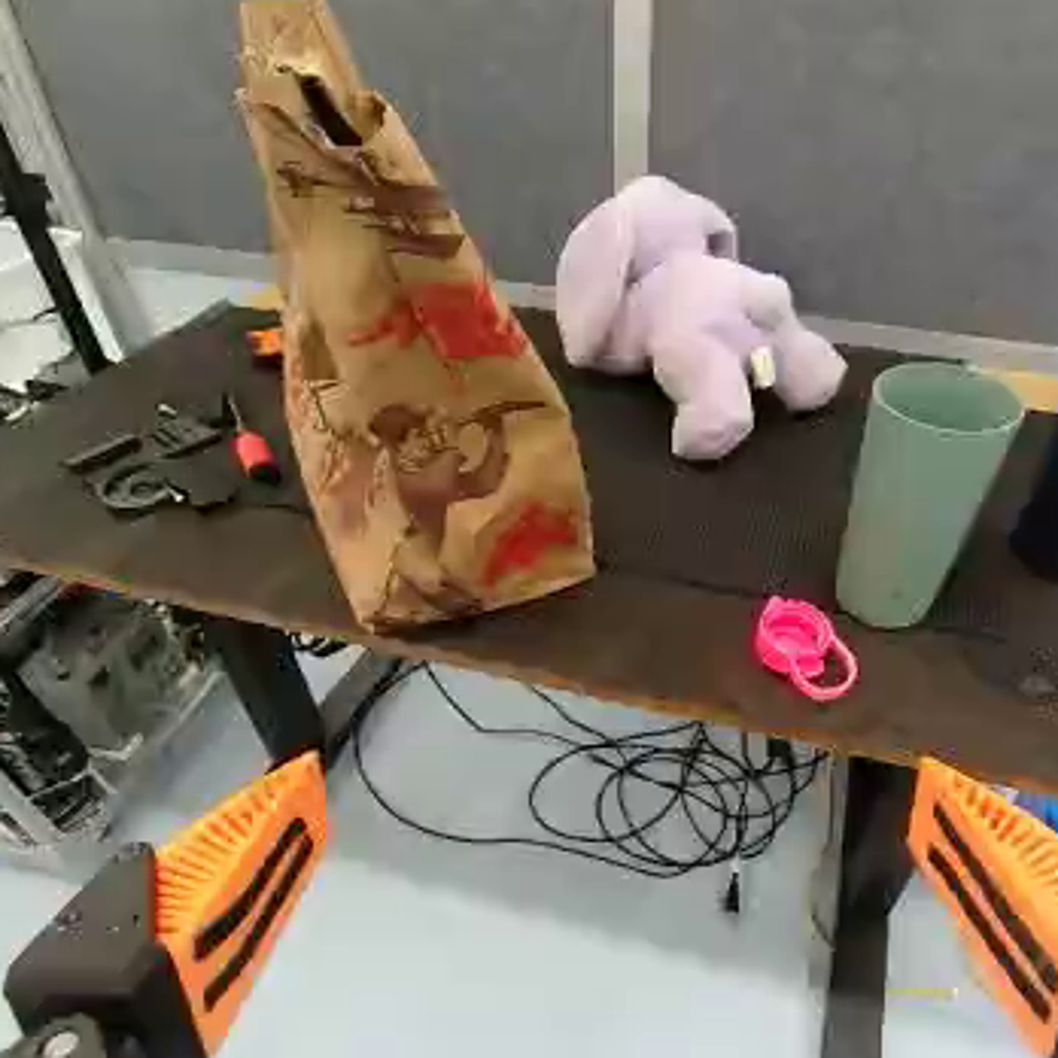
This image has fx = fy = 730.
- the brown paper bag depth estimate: 42 centimetres
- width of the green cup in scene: 8 centimetres
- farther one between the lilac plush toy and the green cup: the lilac plush toy
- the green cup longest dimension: 18 centimetres
